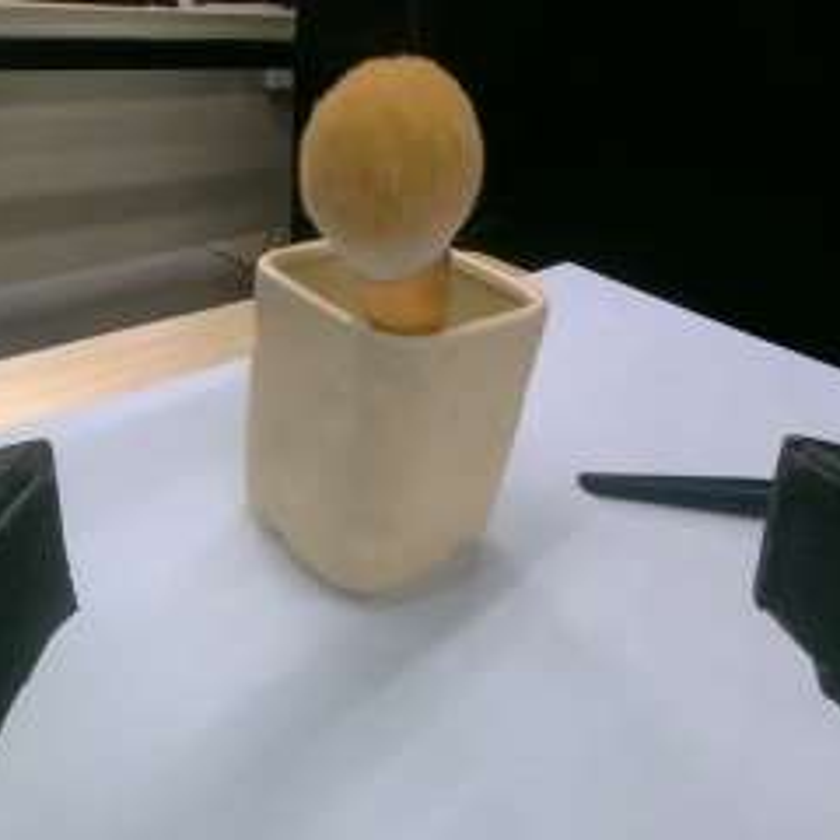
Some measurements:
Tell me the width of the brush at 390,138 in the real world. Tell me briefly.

I'd put it at 0.044 m.

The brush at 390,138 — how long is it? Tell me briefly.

I'd say 0.066 m.

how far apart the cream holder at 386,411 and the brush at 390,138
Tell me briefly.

About 0.087 m.

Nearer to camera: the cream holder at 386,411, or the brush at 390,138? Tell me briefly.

Should be the brush.

